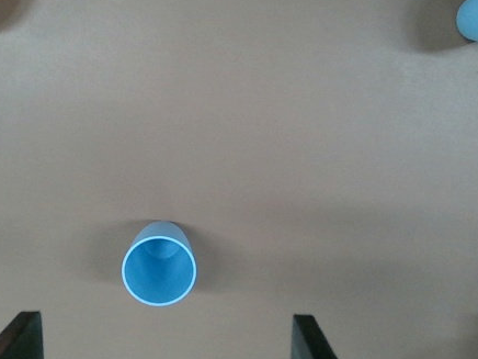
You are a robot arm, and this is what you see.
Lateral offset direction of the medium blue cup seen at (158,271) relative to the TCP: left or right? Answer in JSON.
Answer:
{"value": "left"}
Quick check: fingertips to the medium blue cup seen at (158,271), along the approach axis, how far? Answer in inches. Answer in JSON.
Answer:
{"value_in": 13.5}
